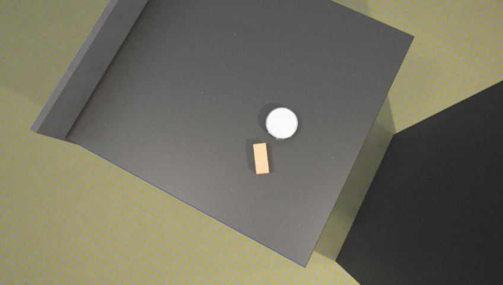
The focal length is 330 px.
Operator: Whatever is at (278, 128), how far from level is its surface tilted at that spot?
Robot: 0°.
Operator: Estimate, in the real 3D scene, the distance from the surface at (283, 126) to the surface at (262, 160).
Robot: 11 cm.
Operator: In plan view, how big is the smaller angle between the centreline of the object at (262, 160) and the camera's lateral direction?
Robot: 84°.
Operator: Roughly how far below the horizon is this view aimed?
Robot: 80°.
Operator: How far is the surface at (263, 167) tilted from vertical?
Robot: 90°.
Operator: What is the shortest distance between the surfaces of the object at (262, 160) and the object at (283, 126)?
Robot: 3 cm.
